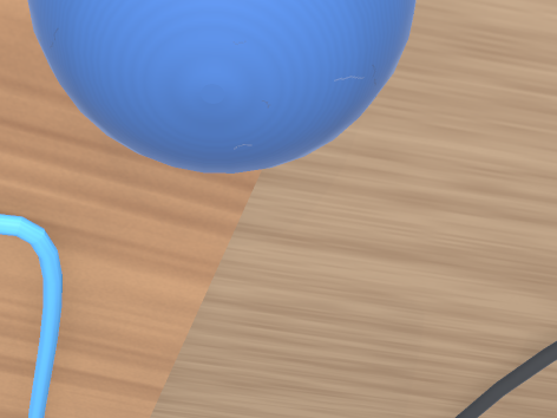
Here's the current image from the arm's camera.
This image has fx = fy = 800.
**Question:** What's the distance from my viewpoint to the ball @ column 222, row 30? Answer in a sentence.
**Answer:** That's 65 mm.

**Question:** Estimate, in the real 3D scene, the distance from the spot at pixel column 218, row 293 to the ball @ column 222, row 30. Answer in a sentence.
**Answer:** The distance is about 89 mm.

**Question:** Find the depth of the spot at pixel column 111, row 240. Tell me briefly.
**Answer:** Roughly 138 mm.

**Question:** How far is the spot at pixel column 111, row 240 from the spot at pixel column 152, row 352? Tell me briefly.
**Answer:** About 32 mm, straight-line.

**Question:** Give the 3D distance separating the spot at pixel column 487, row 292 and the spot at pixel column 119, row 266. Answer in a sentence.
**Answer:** I'd say 67 mm.

